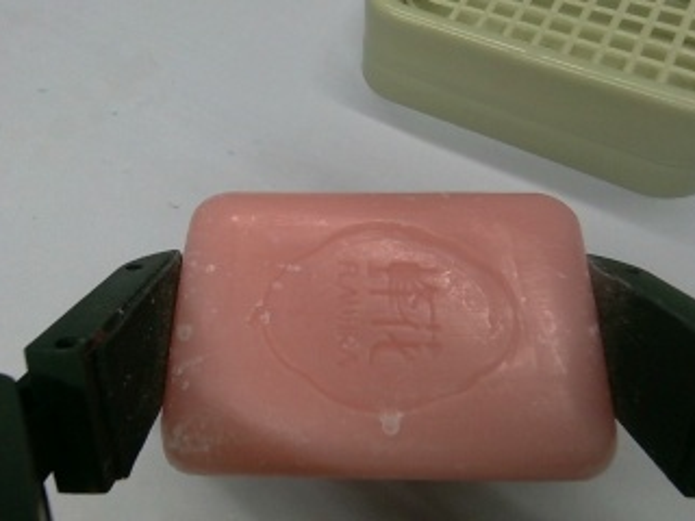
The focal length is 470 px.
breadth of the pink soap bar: 1.9 in
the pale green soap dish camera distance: 4.8 in
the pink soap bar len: 2.9 in
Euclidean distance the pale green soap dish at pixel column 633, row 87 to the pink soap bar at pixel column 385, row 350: 4.0 in
